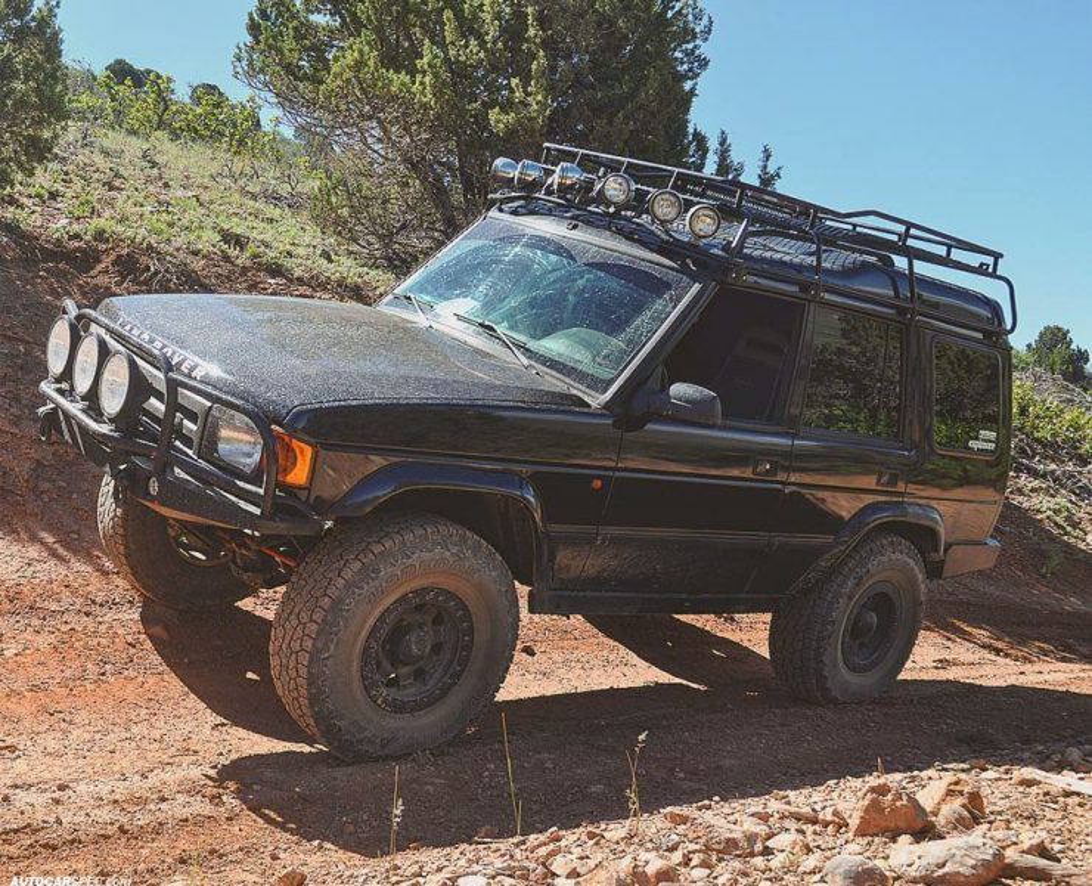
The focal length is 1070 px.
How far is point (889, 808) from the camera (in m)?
3.38
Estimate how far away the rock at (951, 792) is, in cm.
371.5
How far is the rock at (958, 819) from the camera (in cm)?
352.3
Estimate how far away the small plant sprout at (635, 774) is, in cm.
385.3
